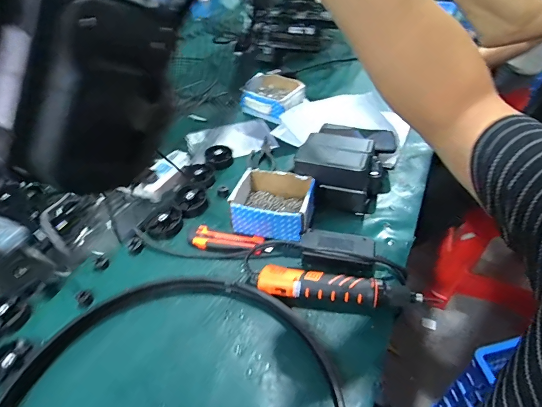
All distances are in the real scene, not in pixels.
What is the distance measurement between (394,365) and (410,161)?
2.331 ft

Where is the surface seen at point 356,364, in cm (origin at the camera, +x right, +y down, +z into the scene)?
(11.5, 21.5, 48.2)

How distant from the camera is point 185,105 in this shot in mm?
969

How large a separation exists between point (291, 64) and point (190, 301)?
83.0 centimetres

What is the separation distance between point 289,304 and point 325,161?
0.856ft

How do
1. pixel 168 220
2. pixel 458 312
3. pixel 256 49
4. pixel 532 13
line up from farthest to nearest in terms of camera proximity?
pixel 458 312 > pixel 256 49 > pixel 168 220 > pixel 532 13

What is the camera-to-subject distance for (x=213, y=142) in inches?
34.32

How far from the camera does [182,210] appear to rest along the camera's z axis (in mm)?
698

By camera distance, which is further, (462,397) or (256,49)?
(256,49)

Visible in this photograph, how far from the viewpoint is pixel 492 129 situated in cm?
31.1

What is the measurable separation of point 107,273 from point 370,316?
434 mm

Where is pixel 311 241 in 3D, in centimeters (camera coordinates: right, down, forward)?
(6.6, 6.2, 58.9)

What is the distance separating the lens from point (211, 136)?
2.896ft

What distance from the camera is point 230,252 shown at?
627 mm

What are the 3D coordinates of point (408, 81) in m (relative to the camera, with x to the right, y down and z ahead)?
(0.138, -0.122, 0.361)

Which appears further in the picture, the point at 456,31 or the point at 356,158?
the point at 356,158

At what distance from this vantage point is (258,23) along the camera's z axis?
1.07 meters

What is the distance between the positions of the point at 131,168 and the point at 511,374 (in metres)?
0.32

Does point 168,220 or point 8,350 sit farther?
point 168,220

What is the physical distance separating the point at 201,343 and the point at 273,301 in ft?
0.40

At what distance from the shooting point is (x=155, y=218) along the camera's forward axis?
26.97 inches

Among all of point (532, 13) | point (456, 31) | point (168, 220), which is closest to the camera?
point (456, 31)

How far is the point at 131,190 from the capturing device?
2.335ft
